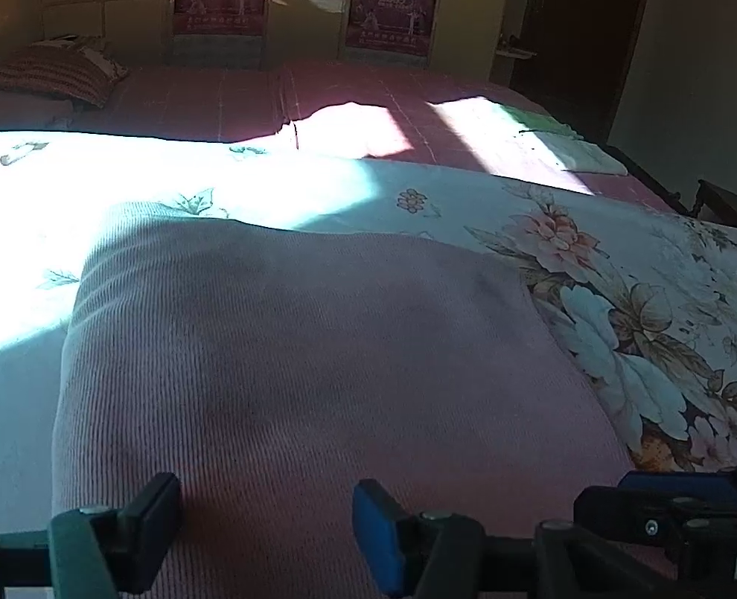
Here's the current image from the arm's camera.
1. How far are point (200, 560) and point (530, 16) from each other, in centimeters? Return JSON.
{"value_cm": 336}
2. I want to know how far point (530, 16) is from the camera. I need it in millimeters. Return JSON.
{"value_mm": 2837}
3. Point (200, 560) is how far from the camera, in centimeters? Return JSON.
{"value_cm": 14}
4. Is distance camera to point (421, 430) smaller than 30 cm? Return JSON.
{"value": true}
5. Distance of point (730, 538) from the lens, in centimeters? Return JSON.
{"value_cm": 12}
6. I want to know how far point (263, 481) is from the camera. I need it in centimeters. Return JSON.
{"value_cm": 17}
